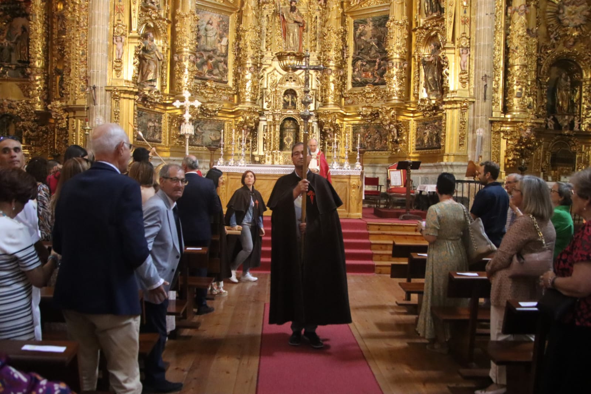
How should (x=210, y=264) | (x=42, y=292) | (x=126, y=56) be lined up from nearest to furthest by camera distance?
(x=42, y=292)
(x=210, y=264)
(x=126, y=56)

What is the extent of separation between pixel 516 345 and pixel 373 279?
5.37 metres

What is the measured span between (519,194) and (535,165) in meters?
12.1

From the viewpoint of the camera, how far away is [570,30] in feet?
49.6

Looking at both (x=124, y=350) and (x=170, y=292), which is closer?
(x=124, y=350)

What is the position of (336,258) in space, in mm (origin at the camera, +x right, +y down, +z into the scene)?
(406, 608, 5328)

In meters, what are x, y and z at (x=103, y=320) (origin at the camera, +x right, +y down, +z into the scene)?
(-1.04, 0.67, 2.95)

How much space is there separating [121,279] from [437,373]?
3069 mm

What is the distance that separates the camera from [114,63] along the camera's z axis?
13.7 metres

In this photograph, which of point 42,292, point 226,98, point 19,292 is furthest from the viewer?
point 226,98

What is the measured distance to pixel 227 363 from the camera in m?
4.93

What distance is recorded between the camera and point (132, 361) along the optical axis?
3047 millimetres

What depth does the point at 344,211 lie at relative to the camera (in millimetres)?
12086

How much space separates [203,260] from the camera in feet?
18.2

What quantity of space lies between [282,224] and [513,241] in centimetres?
226

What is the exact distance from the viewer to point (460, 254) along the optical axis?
5301 mm

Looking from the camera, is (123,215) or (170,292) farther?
(170,292)

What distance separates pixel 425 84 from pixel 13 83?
38.5ft

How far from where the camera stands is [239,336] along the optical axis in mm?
5812

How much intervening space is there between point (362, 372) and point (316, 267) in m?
1.08

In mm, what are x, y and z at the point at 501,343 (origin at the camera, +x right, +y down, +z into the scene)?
(1520, 1084, 4016)

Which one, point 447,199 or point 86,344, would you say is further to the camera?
point 447,199

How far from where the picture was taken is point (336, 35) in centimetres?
1709
